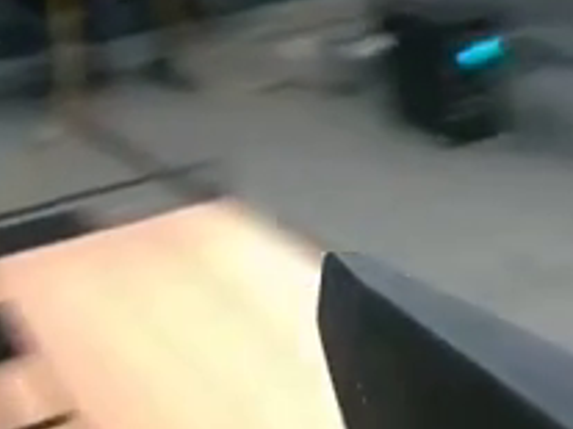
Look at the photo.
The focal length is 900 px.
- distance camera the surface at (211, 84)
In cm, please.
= 475
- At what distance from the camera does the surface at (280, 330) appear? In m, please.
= 0.53
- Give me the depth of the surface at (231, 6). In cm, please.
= 472
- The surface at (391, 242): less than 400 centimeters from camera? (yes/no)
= Yes.
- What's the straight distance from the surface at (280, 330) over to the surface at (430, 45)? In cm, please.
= 326
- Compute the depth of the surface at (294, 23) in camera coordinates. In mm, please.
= 4871
